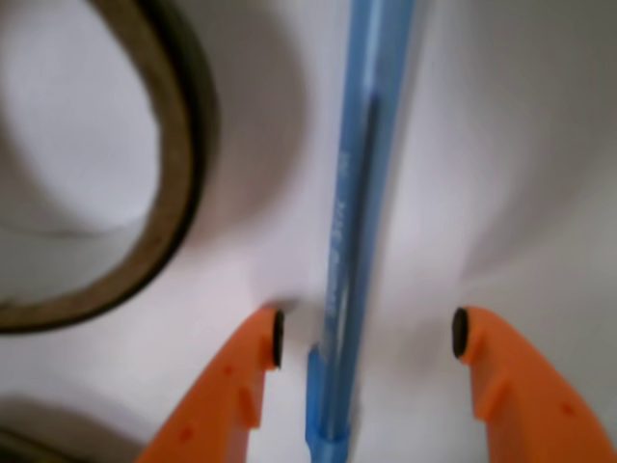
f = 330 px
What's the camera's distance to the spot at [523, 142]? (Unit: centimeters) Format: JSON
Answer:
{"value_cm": 6.0}
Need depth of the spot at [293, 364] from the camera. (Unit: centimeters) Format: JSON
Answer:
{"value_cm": 7.5}
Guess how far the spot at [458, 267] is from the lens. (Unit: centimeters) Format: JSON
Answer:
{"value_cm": 6.9}
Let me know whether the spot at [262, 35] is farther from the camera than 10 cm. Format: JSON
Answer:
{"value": false}
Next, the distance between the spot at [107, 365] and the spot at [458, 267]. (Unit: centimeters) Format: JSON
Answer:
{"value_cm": 7.5}
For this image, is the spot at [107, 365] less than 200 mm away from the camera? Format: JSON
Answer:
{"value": true}
